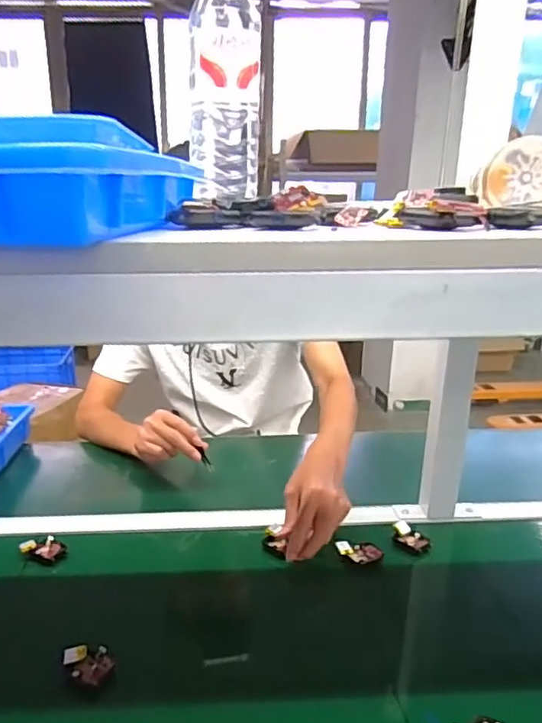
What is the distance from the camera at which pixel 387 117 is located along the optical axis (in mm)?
2722

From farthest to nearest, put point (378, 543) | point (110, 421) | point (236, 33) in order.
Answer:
point (110, 421) > point (378, 543) > point (236, 33)

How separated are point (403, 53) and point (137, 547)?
233.9cm

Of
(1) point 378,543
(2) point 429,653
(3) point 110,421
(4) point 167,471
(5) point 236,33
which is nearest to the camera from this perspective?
(5) point 236,33

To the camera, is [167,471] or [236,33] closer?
[236,33]

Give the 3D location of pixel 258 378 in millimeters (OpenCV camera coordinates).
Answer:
(-26, 34, 1151)

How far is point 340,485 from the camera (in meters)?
0.764

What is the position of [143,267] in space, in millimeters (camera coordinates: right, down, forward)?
(-69, -50, 318)

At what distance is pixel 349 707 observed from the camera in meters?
0.507

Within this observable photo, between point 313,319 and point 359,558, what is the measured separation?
48.2cm

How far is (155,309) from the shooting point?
1.056 feet

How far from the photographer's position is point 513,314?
0.349 m

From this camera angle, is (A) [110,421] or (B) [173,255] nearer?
(B) [173,255]

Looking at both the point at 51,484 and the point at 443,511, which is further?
the point at 51,484

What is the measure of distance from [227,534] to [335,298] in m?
0.747

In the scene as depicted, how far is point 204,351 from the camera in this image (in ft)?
3.737

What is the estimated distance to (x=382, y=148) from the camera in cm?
275.5

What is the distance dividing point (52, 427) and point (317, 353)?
175.0cm

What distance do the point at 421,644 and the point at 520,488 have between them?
0.591 metres

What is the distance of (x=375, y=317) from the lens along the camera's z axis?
0.337 meters

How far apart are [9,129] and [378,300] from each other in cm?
20.6

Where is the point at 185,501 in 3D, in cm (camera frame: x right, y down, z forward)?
(-14.1, 23.2, 94.7)

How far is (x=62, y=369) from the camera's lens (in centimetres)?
270.9
